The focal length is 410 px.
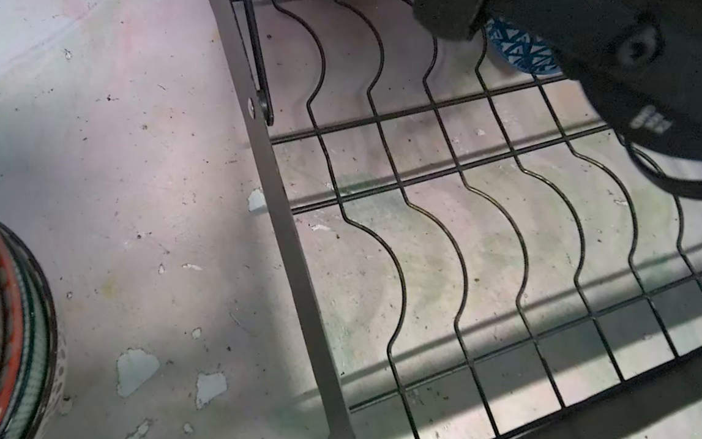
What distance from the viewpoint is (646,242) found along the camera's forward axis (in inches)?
10.32

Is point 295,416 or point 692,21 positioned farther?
point 295,416

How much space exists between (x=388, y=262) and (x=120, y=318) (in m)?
0.138

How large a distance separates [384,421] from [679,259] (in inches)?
8.10

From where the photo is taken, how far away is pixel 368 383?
0.201 metres

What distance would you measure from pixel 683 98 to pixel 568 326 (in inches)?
7.04

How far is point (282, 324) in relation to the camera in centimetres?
20.2

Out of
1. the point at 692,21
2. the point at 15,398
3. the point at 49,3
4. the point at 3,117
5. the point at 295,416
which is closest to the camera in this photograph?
the point at 692,21

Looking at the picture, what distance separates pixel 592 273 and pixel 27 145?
0.320 meters

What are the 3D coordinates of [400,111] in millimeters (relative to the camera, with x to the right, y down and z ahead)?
(29, -59, 260)

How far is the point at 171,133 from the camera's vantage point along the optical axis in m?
0.230

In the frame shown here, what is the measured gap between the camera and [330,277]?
0.217 metres

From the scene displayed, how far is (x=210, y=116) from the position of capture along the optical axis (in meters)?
0.239

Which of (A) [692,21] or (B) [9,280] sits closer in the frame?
(A) [692,21]

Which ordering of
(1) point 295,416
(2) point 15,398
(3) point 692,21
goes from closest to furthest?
(3) point 692,21, (2) point 15,398, (1) point 295,416

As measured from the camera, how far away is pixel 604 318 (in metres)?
0.239

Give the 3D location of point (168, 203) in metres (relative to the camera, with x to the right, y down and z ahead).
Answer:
(-0.099, -0.007, 0.215)

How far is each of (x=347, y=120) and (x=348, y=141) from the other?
0.014 metres

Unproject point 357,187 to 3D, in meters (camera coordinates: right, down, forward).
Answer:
(0.002, -0.015, 0.239)

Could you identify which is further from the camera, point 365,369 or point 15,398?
point 365,369

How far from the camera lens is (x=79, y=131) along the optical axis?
22.0 cm

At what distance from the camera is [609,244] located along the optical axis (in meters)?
0.256

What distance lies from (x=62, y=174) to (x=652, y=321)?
0.335 m
